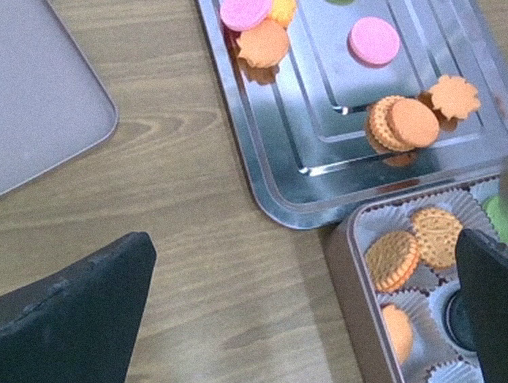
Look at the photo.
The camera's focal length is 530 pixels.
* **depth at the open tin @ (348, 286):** 36.0 cm.
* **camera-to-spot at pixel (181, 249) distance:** 37.5 cm.
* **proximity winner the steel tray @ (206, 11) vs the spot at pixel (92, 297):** The spot at pixel (92, 297).
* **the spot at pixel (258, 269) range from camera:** 37.9 cm.
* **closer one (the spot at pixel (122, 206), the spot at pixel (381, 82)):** The spot at pixel (122, 206).
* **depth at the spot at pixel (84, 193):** 37.6 cm.
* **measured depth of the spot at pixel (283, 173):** 40.4 cm.
